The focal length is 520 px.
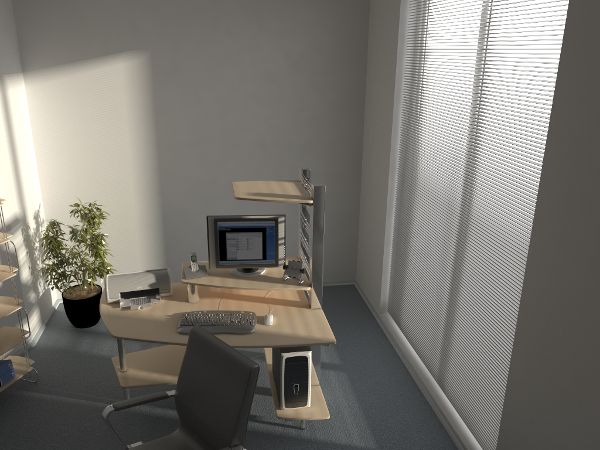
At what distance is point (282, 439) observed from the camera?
330 centimetres

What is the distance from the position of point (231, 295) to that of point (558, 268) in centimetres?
211

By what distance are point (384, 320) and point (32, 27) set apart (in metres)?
3.89

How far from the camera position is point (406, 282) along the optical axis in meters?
4.23

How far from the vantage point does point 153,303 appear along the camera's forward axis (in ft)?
11.3

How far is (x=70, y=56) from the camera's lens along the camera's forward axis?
14.4 feet

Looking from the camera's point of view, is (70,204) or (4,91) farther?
(70,204)

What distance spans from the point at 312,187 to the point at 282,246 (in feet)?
1.69

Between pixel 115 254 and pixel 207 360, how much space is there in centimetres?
291

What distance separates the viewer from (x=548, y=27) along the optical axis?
2534 mm

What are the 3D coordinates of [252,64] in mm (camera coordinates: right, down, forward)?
(-428, -1438, 4663)

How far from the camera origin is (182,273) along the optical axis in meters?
3.56

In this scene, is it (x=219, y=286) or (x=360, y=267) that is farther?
(x=360, y=267)

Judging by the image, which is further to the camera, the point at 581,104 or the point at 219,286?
the point at 219,286

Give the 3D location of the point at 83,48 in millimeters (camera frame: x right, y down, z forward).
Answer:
(-1830, -1494, 4393)

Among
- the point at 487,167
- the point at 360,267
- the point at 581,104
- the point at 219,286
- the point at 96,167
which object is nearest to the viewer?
the point at 581,104

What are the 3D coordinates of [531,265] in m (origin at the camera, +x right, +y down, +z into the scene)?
(1.09, 0.19, 2.45)

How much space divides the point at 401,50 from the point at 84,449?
141 inches

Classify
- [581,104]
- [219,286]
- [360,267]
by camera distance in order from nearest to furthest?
[581,104] < [219,286] < [360,267]

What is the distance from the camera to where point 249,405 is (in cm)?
227

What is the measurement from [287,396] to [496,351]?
130 centimetres

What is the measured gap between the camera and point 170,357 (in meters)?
3.67

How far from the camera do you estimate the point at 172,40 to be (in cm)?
449
